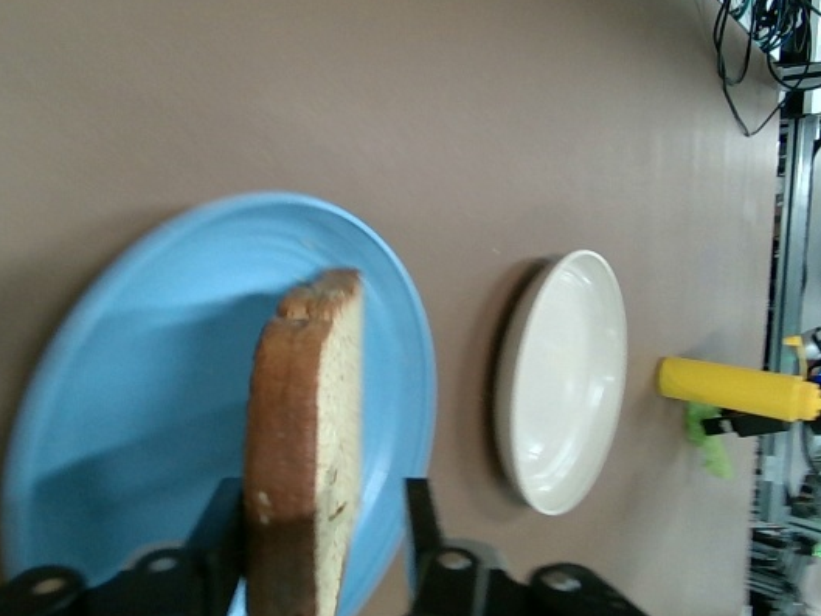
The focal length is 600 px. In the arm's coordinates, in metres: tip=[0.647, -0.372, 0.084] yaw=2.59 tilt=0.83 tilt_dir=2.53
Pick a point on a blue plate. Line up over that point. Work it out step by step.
Blue plate: at (129, 432)
Where the gripper would land: (167, 435)
Offset right in the picture ≈ -0.014 m
Offset up in the picture ≈ 0.006 m
Picture right, in the arm's axes = (cos(yaw), sin(yaw)) = (cos(2.59), sin(2.59)) = (-0.852, 0.524)
Picture up, in the arm's axes = (-sin(yaw), cos(yaw)) = (-0.524, -0.852)
Move = offset right × picture right + offset up × picture up = -0.014 × (-0.852, 0.524) + 0.006 × (-0.524, -0.852) = (0.009, -0.012) m
New position = tip + move = (0.647, -0.372) + (0.009, -0.012) = (0.656, -0.384) m
Distance to move = √(0.009² + (-0.012)²) = 0.015 m
Lined up before the move (within 0.02 m)? 0.015 < 0.02, so yes
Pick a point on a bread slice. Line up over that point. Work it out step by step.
Bread slice: at (304, 407)
Where the gripper would land: (167, 435)
Offset right in the picture ≈ -0.019 m, ignoring height (the point only appears right of the landing spot because of the viewpoint)
Offset up in the picture ≈ 0.038 m
Picture right, in the arm's axes = (cos(yaw), sin(yaw)) = (cos(2.59), sin(2.59)) = (-0.852, 0.524)
Picture up, in the arm's axes = (-sin(yaw), cos(yaw)) = (-0.524, -0.852)
Move = offset right × picture right + offset up × picture up = -0.019 × (-0.852, 0.524) + 0.038 × (-0.524, -0.852) = (-0.004, -0.042) m
New position = tip + move = (0.647, -0.372) + (-0.004, -0.042) = (0.643, -0.414) m
Distance to move = √((-0.004)² + (-0.042)²) = 0.042 m
Lined up before the move (within 0.02 m)? 0.042 ≥ 0.02, so no
